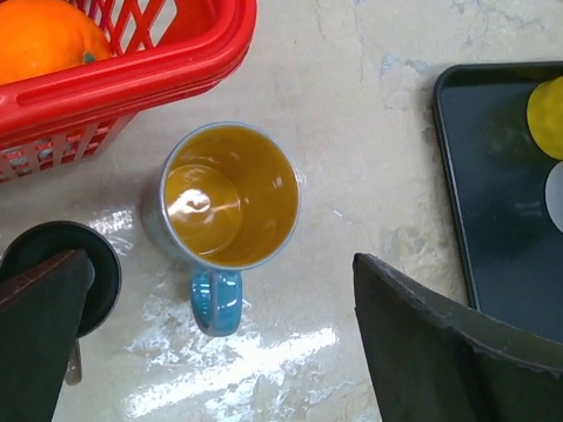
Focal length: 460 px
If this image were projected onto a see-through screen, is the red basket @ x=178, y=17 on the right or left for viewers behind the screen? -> Right
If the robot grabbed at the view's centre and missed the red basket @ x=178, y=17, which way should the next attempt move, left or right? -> Left
